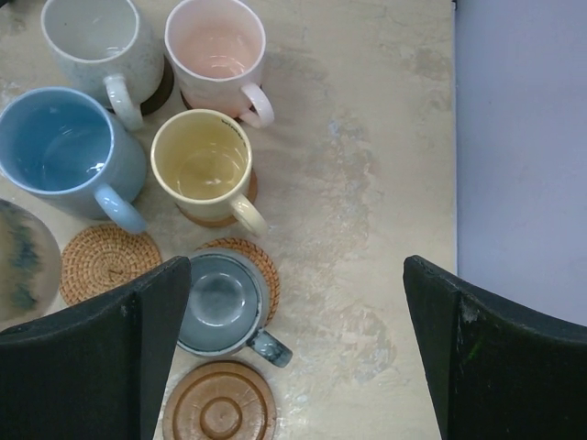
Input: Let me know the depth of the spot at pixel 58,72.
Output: Roughly 385 millimeters.
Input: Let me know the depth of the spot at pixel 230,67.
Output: Roughly 405 millimeters.
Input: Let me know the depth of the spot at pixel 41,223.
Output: Roughly 237 millimeters.
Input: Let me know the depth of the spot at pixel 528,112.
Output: Roughly 368 millimeters.
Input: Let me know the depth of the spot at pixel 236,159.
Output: Roughly 372 millimeters.
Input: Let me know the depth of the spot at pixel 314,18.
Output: Roughly 445 millimeters.
